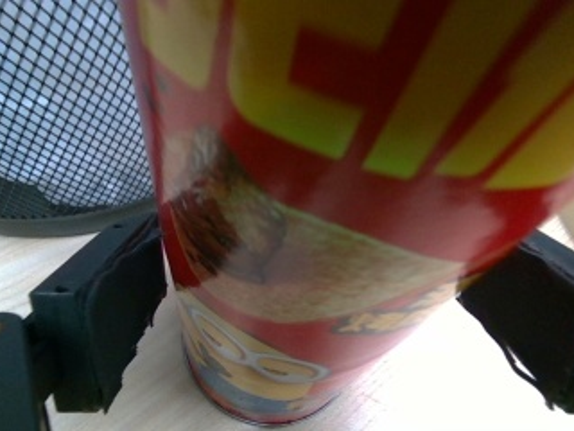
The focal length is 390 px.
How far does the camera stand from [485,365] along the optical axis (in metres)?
0.16

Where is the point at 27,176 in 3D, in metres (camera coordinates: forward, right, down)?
(0.144, -0.098, -0.015)

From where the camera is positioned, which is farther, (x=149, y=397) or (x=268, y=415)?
(x=149, y=397)

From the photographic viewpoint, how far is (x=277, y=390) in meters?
0.09

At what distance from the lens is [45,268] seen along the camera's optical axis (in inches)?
6.32

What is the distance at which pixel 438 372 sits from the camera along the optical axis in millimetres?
154

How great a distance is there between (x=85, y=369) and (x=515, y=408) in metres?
0.16

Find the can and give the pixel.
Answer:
(350,180)

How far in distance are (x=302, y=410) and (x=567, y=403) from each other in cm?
6.9

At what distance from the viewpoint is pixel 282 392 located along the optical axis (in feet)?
0.31

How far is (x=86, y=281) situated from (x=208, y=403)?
93 millimetres

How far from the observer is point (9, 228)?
16.3 cm

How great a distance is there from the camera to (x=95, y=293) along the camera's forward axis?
6.3cm

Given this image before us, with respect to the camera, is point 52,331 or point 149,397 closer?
point 52,331

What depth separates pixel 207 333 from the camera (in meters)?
0.08

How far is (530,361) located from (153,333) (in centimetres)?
12.5

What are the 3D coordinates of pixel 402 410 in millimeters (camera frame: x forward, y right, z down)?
(144, 43, 72)

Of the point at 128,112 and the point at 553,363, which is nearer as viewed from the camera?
the point at 553,363
